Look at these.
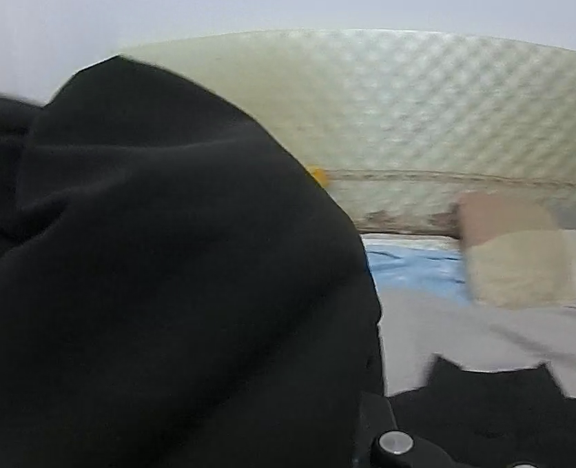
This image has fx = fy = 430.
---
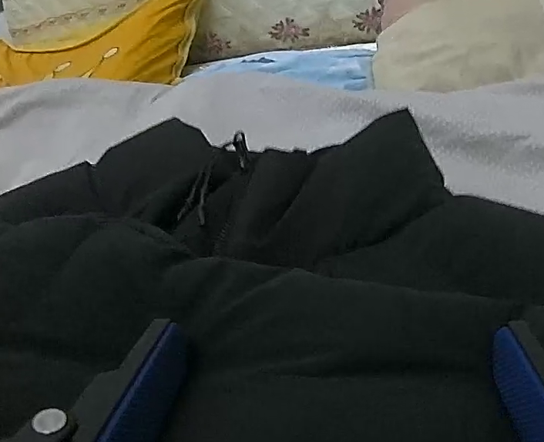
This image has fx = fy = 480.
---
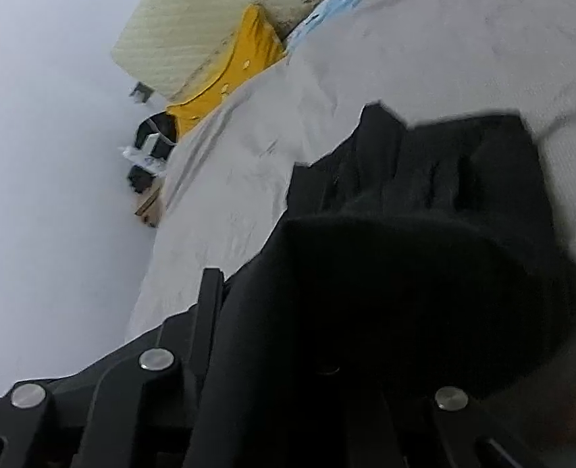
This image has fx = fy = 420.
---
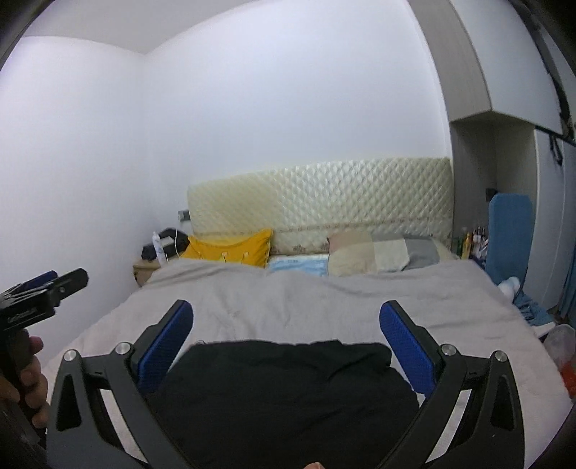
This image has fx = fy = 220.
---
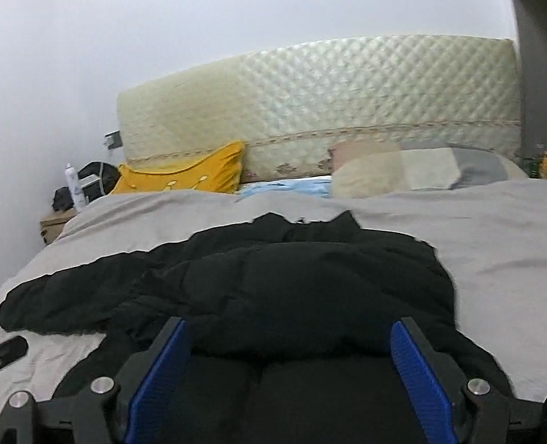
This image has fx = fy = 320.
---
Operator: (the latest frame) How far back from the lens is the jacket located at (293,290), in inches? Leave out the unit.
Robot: 14.2
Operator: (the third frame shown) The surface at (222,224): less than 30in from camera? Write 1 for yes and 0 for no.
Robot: 0
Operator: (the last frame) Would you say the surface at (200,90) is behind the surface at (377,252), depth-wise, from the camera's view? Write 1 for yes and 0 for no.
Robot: 1
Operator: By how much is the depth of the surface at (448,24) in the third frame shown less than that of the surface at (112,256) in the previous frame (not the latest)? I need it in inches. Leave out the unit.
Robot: 27.3
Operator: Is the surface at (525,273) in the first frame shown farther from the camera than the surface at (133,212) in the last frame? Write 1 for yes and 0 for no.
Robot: 0
